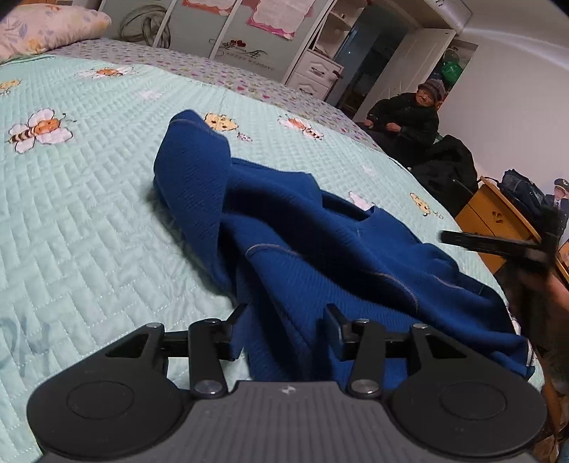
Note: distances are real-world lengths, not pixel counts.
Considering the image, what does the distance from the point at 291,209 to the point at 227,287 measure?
75 mm

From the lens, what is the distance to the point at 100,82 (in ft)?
1.29

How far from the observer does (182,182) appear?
0.598 feet

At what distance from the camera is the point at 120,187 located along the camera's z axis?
225 millimetres

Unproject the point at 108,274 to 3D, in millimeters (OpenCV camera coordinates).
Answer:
(-130, 24, 159)

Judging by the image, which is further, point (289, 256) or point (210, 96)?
point (210, 96)

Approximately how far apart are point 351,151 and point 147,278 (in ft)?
2.33

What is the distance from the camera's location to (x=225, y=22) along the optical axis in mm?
1800

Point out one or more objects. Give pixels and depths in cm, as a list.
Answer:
- wooden cabinet [498,221]: 105.0 cm
- mint quilted bedspread [89,221]: 17.9 cm
- blue garment [295,246]: 19.7 cm

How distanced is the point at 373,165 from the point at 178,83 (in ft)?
1.99

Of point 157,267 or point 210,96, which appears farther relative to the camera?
point 210,96

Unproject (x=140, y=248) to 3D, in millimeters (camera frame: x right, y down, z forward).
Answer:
(-118, 5, 189)

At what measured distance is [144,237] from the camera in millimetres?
199

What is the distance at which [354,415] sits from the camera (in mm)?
48

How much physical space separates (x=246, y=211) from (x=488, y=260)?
1.38 meters

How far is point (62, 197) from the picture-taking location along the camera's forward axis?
0.580 feet

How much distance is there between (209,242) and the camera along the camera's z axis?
177 millimetres
